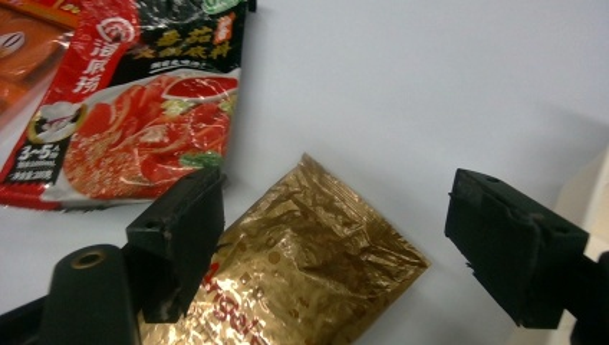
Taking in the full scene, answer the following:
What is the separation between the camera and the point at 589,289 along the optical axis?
0.199 ft

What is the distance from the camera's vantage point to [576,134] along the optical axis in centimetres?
20.5

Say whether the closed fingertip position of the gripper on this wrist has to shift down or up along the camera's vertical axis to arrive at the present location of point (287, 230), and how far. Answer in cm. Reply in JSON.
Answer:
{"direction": "down", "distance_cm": 2.5}

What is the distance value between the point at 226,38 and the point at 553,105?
0.245 meters

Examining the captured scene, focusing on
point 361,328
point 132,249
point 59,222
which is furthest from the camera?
point 59,222

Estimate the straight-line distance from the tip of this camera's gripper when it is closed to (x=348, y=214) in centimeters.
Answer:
6.4

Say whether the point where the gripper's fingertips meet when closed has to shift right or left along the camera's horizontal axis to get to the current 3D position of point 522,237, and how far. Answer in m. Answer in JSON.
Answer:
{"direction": "right", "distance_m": 0.039}

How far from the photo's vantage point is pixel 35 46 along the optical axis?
0.867 feet

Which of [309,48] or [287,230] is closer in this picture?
[287,230]

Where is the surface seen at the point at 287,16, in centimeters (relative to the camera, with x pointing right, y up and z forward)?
(-1.5, 14.2, 28.5)

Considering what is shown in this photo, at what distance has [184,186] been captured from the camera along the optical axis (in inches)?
3.33

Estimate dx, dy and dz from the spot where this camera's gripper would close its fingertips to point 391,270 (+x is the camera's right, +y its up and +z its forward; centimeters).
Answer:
(3.5, -4.3, 4.2)

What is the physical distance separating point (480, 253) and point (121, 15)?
12.53 inches

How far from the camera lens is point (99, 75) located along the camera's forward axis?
0.235 m

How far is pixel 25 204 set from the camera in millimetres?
178

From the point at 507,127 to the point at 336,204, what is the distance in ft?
0.445

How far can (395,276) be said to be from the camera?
15.3 centimetres

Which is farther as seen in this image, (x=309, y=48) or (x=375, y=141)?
(x=309, y=48)

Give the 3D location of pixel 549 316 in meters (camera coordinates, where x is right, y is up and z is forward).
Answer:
(0.054, -0.032, 0.068)

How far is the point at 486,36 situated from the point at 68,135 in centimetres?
31.7

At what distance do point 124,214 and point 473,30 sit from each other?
30.2 centimetres

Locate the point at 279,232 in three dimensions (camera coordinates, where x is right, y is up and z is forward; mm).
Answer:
(-13, -32, 168)

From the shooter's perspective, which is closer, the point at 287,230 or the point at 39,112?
the point at 287,230

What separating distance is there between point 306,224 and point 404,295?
0.066 meters

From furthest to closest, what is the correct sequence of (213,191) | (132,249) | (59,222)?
(59,222), (213,191), (132,249)

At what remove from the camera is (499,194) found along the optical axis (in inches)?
3.02

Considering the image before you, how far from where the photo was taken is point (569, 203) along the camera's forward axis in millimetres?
160
